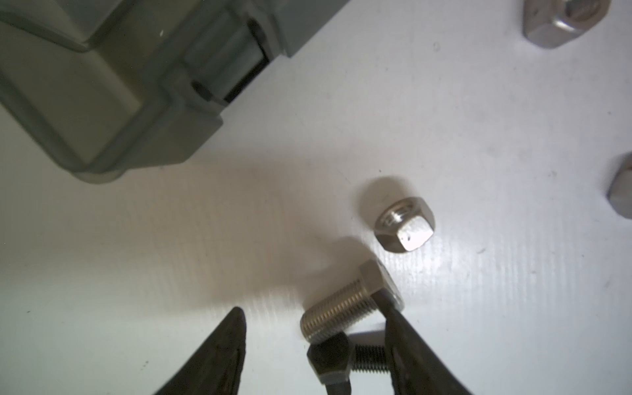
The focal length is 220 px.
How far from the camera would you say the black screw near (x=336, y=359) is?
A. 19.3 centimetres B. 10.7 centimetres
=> B
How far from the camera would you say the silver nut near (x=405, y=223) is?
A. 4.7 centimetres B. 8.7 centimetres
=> B
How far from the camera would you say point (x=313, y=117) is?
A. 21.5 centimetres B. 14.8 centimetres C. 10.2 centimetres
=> C
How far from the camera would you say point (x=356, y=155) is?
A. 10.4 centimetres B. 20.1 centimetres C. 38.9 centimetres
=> A
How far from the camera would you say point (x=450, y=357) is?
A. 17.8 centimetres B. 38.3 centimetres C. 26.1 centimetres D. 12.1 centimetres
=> D
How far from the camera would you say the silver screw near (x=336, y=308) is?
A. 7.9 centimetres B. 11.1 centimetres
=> B
